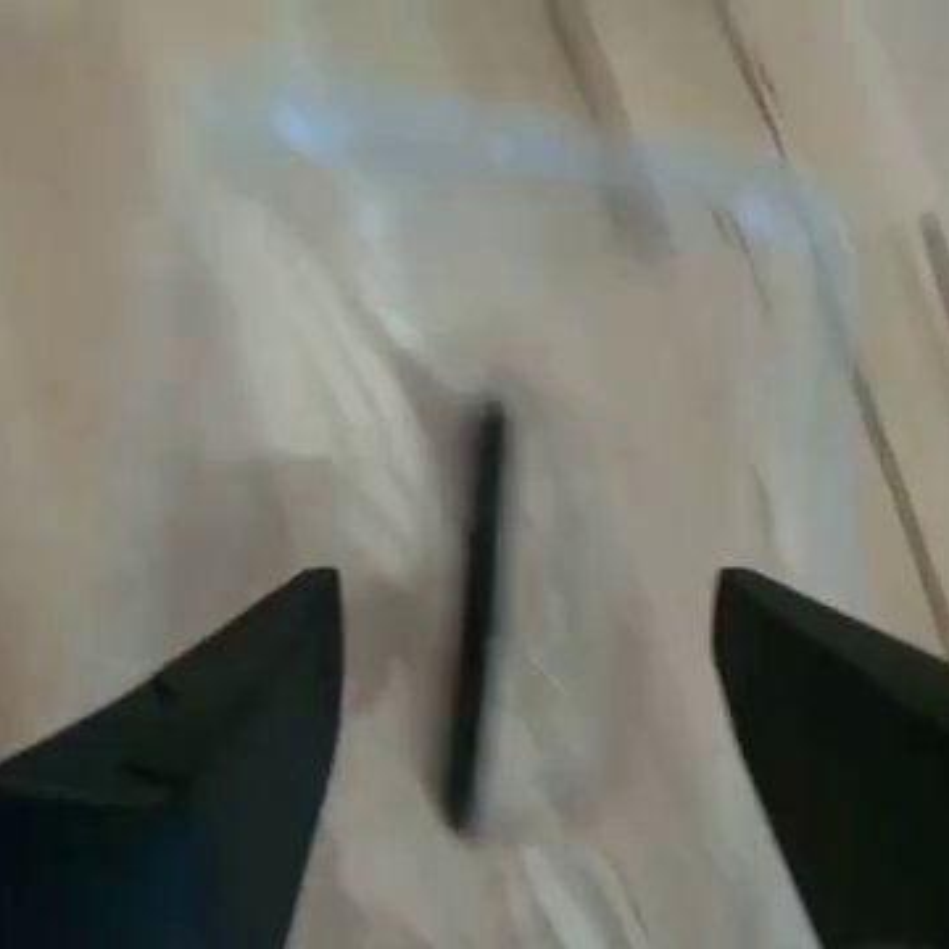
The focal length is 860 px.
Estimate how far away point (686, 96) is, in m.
0.23
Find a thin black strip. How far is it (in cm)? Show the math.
Pixel: (467, 610)
Edges: (459, 831), (496, 401)
Span in pixels = √((496 - 459)² + (831 - 401)²) = 432 px
Physical span ≈ 10.6 cm
Depth = focal length × physical span / span in pixels = 860 × 10.6 / 432 = 21.1 cm
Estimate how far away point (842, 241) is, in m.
0.24
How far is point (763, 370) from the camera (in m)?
0.23
